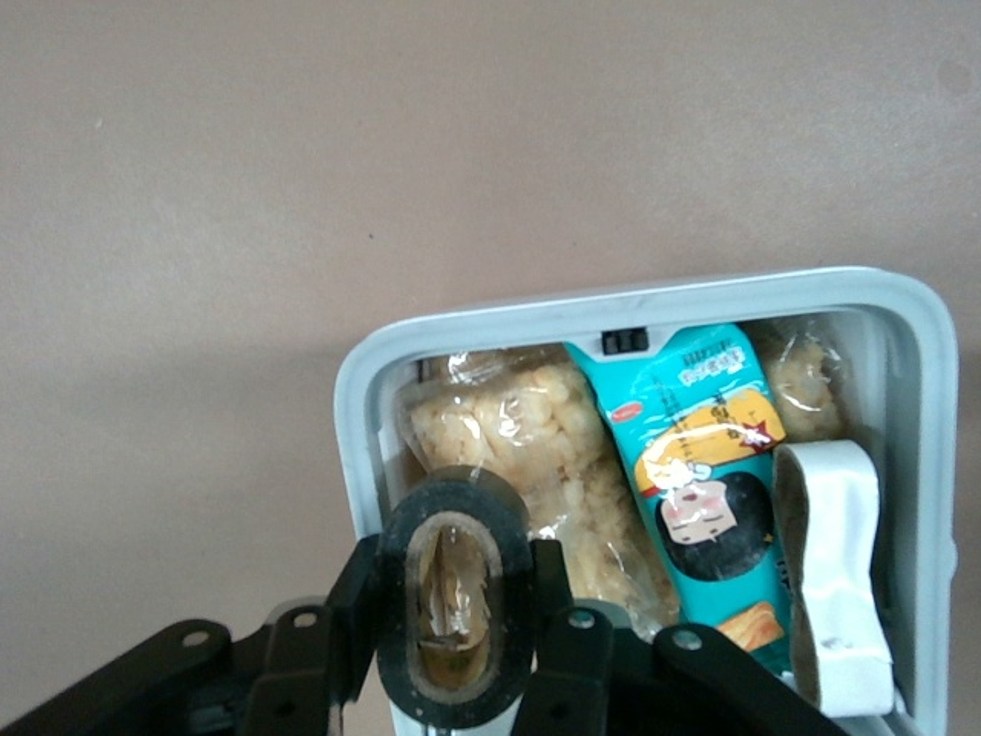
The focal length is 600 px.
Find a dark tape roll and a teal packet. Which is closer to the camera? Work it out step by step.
Dark tape roll: at (451, 686), depth ~ 13.7 cm
Teal packet: at (690, 413), depth ~ 16.9 cm
Depths: 13.7 < 16.9
Answer: dark tape roll
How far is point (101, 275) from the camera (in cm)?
27.2
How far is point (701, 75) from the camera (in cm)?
23.7
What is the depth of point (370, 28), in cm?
24.4
